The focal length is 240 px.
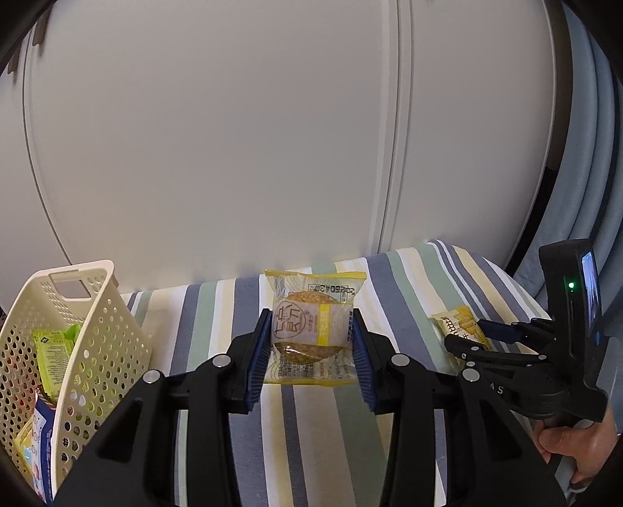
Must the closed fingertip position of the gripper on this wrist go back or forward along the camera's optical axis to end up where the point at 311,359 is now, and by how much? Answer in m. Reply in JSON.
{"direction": "back", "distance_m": 0.030}

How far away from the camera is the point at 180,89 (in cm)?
14.9

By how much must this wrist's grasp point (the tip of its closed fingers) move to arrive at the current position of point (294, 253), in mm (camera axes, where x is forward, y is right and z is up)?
(155, -17, 38)

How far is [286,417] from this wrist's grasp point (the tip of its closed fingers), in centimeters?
10.1

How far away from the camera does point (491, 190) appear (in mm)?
294

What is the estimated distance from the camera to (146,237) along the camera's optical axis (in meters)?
0.23

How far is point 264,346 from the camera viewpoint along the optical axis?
0.314 ft

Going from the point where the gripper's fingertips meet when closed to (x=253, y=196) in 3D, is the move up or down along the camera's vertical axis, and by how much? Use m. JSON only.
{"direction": "up", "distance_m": 0.094}

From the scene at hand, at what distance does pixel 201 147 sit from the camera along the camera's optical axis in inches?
7.41

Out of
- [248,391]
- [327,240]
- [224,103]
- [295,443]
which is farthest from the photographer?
[327,240]

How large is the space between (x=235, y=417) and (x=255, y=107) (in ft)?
0.87

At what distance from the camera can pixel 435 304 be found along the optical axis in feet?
0.81

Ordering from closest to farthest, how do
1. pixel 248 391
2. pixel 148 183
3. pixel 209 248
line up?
pixel 248 391, pixel 148 183, pixel 209 248

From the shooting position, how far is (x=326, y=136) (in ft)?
0.69

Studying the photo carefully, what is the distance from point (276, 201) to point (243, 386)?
0.657ft

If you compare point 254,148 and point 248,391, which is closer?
point 248,391

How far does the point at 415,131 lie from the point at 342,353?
24.1 cm

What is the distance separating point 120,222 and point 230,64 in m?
0.20

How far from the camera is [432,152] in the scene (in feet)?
0.79

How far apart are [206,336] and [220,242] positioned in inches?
4.07

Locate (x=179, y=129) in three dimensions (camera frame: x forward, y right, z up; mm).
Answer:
(172, -116, 114)

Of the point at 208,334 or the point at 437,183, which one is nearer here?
the point at 208,334

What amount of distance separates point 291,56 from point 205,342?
0.28m

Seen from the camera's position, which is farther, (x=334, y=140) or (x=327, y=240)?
(x=327, y=240)

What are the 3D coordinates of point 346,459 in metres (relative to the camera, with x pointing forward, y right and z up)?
(0.131, 0.029, -0.153)

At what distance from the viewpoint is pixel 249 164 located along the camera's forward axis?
0.21 metres

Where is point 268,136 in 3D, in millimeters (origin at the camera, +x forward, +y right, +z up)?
(199, -36, 110)
